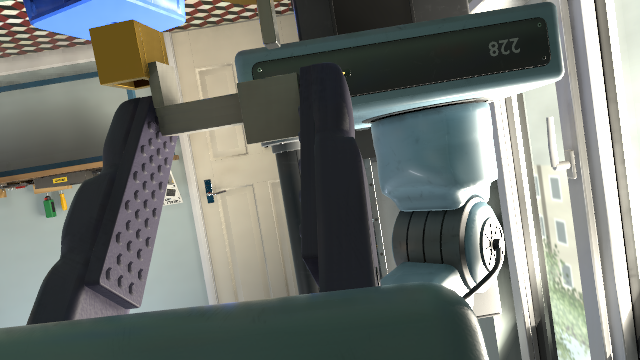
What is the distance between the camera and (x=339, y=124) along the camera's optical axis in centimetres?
9.7

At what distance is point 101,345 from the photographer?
6.1 cm

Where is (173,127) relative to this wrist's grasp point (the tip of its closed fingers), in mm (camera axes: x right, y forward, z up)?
(-36, -1, -11)

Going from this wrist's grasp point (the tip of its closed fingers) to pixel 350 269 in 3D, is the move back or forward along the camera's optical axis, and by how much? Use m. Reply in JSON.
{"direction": "back", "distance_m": 0.043}

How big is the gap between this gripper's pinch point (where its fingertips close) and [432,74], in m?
0.324

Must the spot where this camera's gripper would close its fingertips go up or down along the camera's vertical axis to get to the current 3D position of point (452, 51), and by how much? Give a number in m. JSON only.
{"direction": "up", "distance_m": 0.100}

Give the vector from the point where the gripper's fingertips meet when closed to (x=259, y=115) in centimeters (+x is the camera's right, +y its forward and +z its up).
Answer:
(-1.1, -0.8, -0.8)

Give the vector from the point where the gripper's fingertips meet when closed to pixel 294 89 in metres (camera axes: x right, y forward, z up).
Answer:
(-0.002, -0.010, -0.002)

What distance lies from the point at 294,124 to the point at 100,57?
0.056 meters

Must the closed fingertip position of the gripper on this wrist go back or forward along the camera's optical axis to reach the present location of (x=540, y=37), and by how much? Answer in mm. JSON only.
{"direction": "forward", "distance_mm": 292}

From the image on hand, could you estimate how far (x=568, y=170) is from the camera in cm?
101.6

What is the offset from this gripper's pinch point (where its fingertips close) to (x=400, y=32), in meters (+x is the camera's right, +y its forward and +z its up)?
(0.083, 0.292, 0.118)

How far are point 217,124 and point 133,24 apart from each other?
0.034 m

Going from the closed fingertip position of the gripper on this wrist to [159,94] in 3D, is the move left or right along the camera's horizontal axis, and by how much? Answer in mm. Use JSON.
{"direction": "left", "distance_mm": 39}

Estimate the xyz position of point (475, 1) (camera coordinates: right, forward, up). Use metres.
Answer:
(0.413, 1.115, 0.474)

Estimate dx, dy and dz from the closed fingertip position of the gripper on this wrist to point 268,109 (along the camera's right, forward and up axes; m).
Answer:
(-0.009, -0.008, -0.007)

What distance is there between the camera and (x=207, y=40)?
2.588 m

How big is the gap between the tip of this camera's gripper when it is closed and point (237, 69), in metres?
0.315

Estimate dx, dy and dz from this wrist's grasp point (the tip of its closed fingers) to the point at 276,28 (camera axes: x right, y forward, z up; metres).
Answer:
(-0.008, 0.001, 0.017)
